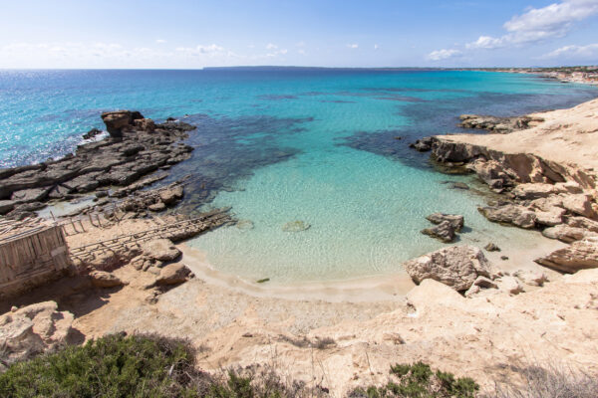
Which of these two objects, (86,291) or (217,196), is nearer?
(86,291)

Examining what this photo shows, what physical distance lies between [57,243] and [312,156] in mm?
21271

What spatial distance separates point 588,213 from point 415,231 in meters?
8.93

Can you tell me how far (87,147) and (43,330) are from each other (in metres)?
28.5

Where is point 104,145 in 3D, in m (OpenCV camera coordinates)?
(-22.05, -6.03, 31.92)

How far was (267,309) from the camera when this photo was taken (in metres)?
11.0

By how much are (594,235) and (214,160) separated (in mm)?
27413

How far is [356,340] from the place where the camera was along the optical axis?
8242 mm

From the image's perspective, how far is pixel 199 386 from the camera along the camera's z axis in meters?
5.57

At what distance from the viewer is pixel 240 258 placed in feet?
46.6

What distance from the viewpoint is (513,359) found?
6.28 m

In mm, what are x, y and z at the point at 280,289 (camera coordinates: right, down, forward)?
(-800, 3915, 12242)

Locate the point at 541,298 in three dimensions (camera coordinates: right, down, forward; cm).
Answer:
(768, 314, 893)

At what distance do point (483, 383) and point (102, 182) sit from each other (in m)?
27.1

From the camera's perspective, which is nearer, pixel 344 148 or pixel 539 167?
pixel 539 167

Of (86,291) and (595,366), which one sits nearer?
(595,366)

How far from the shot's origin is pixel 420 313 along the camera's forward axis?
9.26m

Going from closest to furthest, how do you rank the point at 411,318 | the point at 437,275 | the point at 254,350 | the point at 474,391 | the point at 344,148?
the point at 474,391 → the point at 254,350 → the point at 411,318 → the point at 437,275 → the point at 344,148

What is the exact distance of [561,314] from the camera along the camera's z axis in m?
7.70

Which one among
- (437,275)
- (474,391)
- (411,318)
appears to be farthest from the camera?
(437,275)

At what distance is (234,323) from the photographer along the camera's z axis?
10.1 m

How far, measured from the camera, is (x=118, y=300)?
11367 millimetres

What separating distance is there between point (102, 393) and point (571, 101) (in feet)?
261
